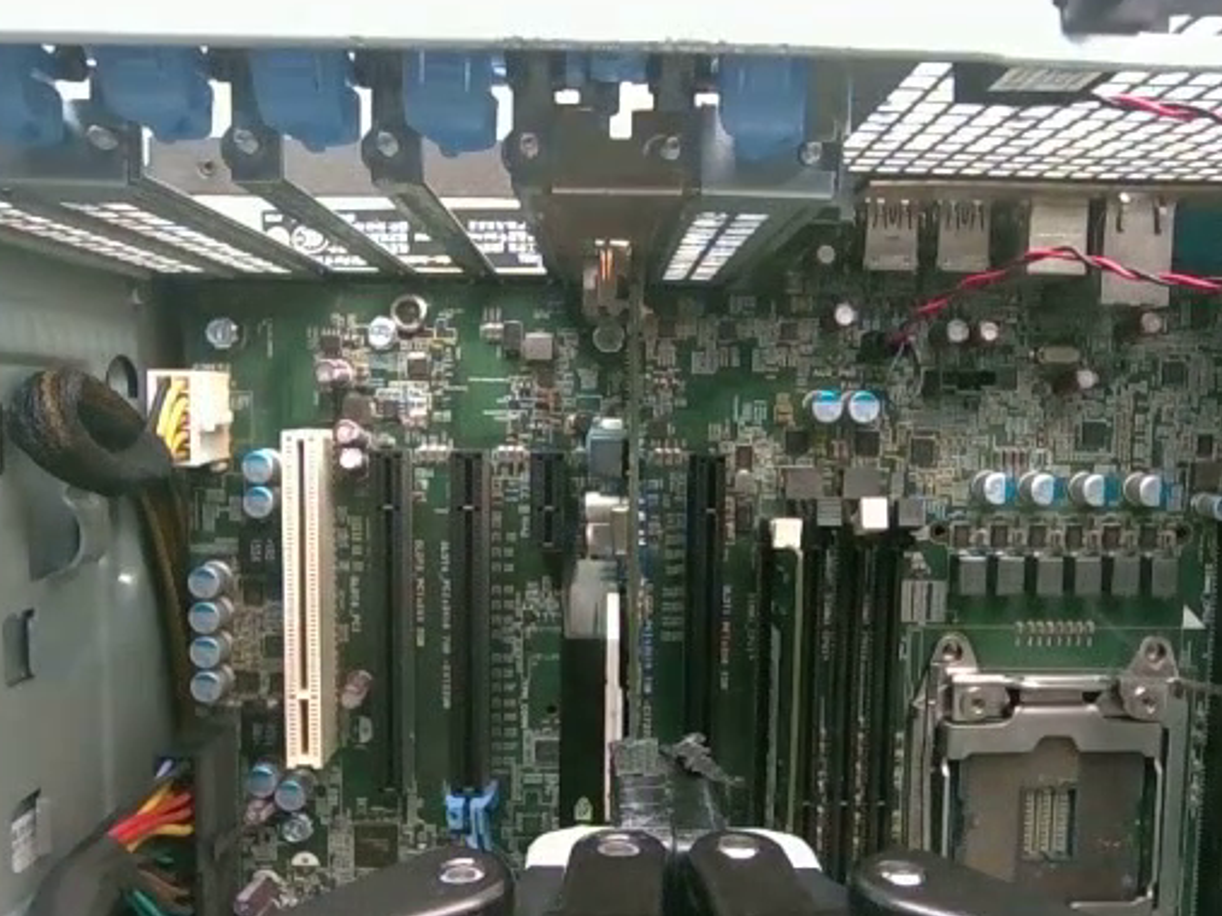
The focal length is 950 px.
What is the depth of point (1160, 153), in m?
0.188
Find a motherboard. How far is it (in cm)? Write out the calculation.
Pixel: (789, 521)
Endpoints: (203, 566), (1215, 592)
Span in pixels = √((1215 − 203)² + (592 − 566)²) = 1012 px
Actual span ≈ 26.9 cm
Depth = focal length × actual span / span in pixels = 950 × 26.9 / 1012 = 25.3 cm
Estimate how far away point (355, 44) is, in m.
0.098
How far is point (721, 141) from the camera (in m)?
0.136
